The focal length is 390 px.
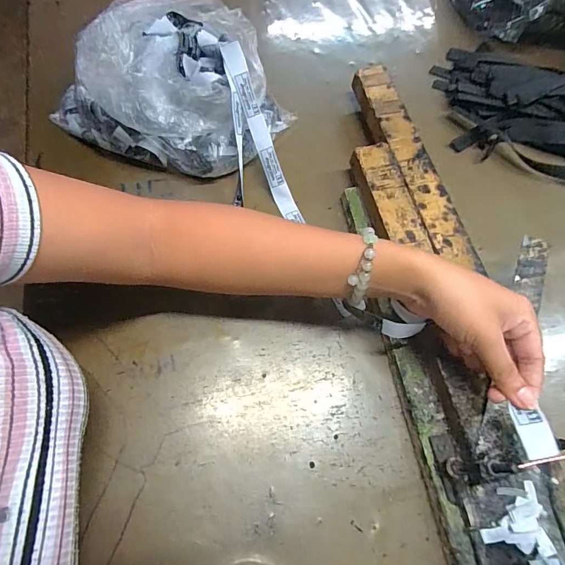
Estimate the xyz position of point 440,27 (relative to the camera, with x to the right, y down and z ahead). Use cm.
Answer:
(22.6, -37.2, 60.3)

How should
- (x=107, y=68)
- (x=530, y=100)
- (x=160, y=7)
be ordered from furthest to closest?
(x=530, y=100)
(x=160, y=7)
(x=107, y=68)

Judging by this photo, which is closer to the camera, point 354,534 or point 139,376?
point 354,534

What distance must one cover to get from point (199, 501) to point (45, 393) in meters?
0.161

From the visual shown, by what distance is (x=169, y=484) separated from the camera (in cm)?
31.6

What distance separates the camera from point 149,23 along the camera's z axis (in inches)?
15.78

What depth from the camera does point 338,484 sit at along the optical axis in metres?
0.331

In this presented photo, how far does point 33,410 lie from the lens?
0.214 m

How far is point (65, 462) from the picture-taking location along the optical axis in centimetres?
23.2

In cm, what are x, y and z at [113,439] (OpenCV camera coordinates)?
(-14.9, 13.7, 32.8)

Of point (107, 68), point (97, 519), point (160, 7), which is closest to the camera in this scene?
point (97, 519)

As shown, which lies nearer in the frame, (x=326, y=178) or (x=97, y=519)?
(x=97, y=519)

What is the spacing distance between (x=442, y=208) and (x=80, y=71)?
38.6 cm

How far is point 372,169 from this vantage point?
418 millimetres

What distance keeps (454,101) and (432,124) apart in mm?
41

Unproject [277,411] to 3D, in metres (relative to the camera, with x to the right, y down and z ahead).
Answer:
(-0.006, 0.116, 0.349)

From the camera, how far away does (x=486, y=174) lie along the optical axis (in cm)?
49.1

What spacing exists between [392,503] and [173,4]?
1.735 feet

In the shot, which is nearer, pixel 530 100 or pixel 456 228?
pixel 456 228

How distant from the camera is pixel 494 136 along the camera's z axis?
50.2 cm

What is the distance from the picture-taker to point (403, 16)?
61.8 centimetres

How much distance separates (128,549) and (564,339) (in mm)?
437

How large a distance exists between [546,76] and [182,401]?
1.782ft
